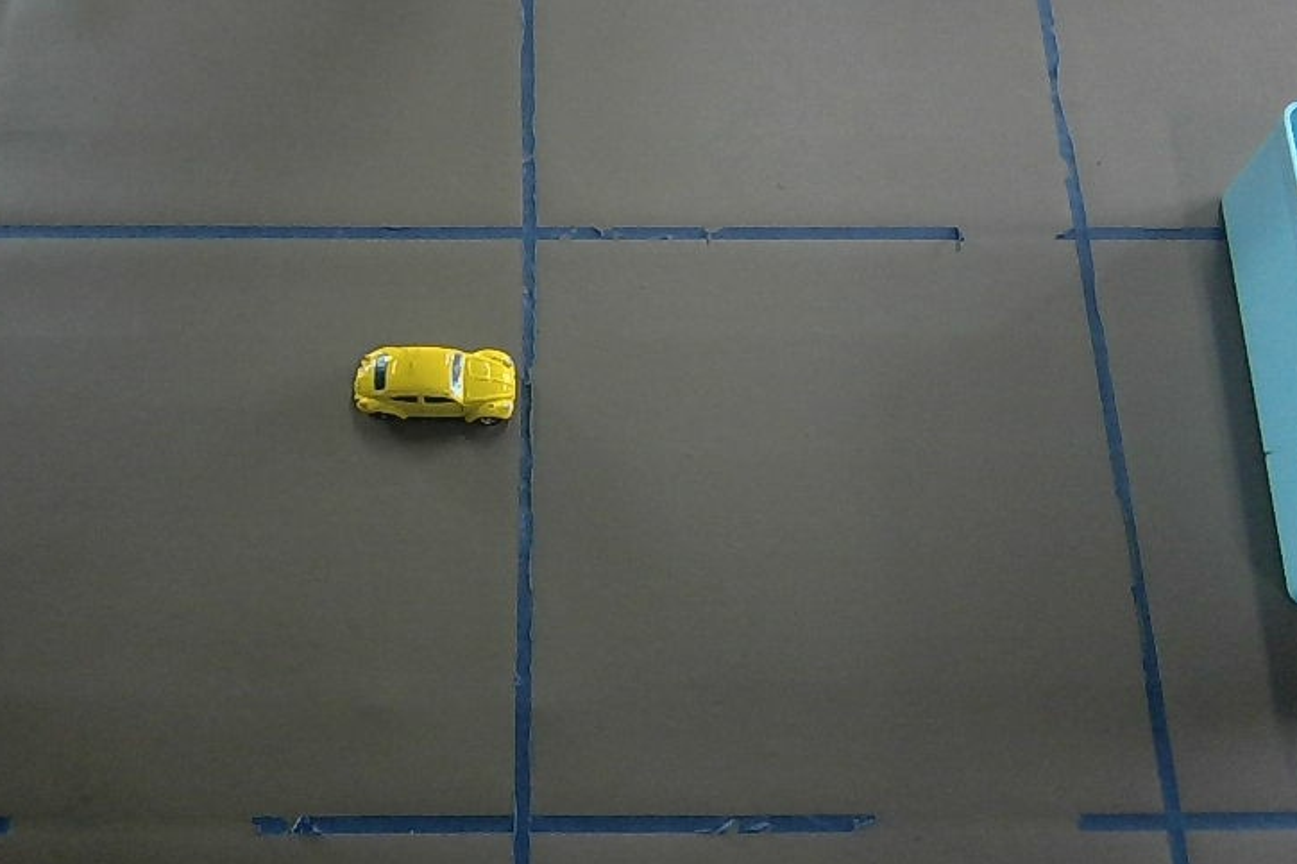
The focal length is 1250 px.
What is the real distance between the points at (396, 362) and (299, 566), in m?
0.147
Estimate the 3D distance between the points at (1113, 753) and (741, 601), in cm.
24.5
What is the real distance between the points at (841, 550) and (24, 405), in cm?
55.7
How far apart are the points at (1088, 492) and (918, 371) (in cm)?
13.5
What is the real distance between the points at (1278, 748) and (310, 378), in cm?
66.7
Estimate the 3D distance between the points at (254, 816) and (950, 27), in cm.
75.6
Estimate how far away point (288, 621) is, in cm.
80.1
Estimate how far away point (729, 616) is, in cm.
80.3
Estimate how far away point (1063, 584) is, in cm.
81.4
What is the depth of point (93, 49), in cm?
94.8
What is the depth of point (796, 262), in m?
0.895
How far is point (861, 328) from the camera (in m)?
0.876
